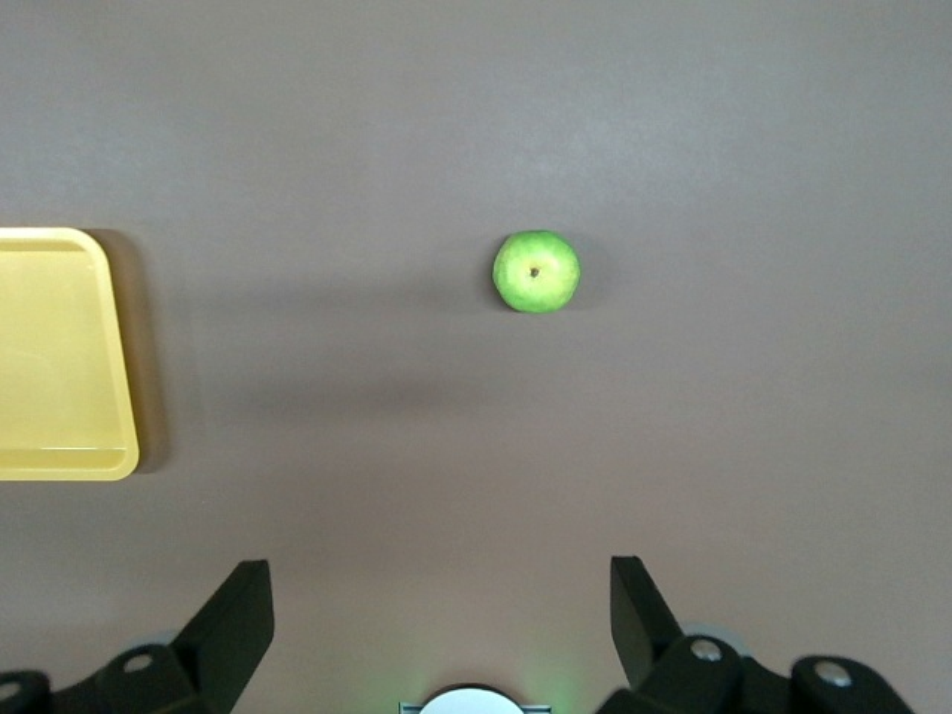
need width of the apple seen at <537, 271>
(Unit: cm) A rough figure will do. 8 centimetres
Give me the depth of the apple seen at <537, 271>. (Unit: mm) 504 millimetres
